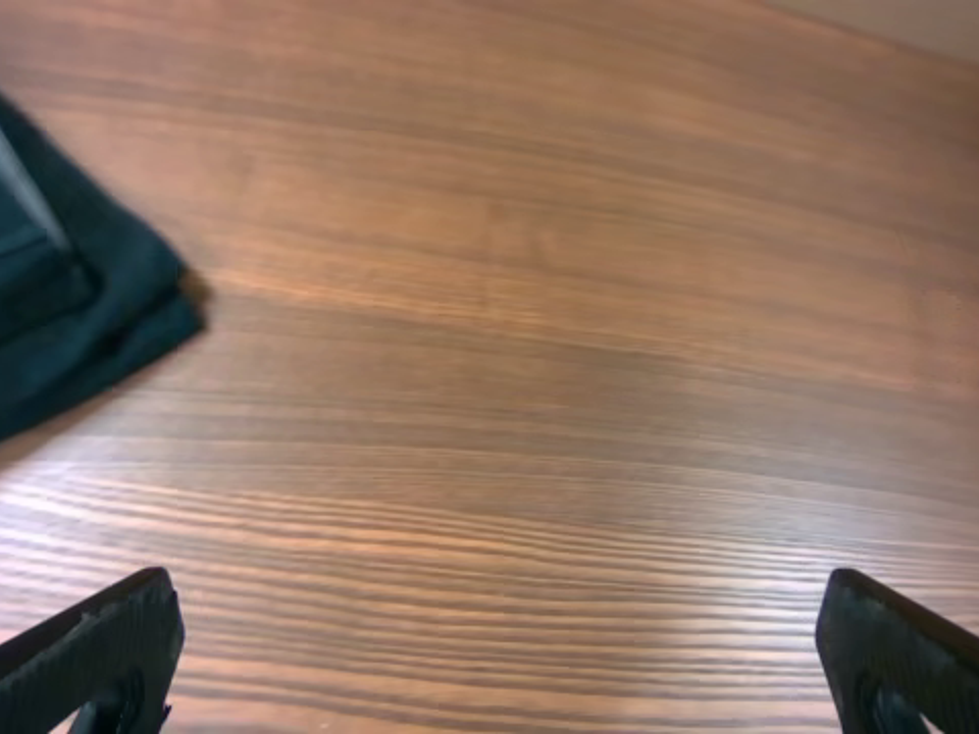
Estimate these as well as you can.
<question>How much approach distance remains between the fingertips and the fabric located at (21,302)? In cm, please. Roughly is fine. Digits only.</question>
<answer>23</answer>
<question>Please say whether the fabric located at (21,302) lies to the right of the robot's hand.</question>
<answer>No.</answer>
